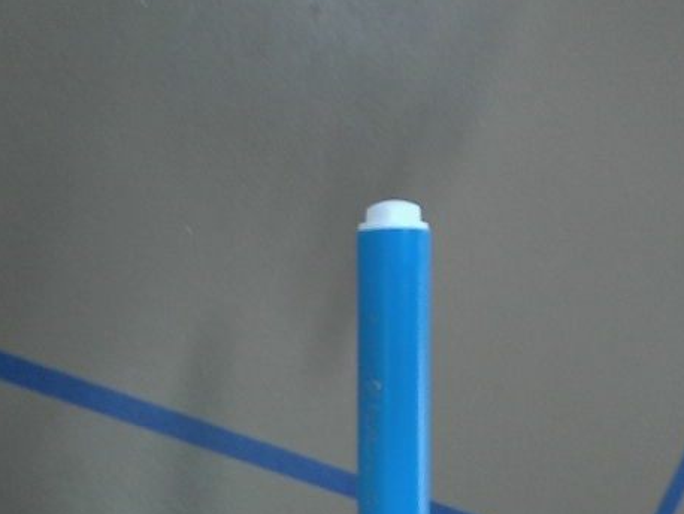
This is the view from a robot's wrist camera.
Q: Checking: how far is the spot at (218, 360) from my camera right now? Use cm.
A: about 25.8 cm
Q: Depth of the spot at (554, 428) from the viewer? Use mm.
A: about 297 mm
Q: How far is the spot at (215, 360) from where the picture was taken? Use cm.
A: about 25.7 cm
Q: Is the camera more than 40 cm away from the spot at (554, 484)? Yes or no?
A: no
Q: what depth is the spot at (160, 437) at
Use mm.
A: about 255 mm
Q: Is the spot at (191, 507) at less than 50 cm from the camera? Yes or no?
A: yes
